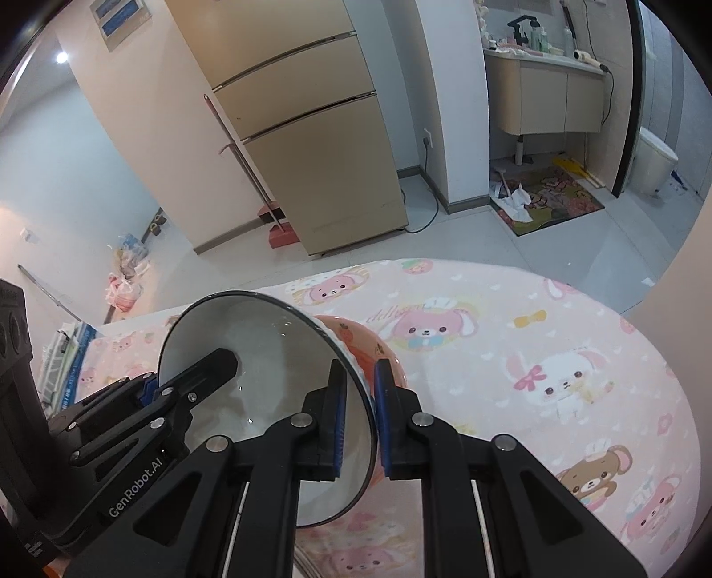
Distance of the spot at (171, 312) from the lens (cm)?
35.2 cm.
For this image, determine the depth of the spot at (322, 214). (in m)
1.167 m.
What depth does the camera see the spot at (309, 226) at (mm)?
1213 mm.
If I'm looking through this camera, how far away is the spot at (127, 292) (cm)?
172.4 cm.
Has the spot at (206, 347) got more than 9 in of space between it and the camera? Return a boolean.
False
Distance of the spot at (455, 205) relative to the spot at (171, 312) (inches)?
52.3 in.
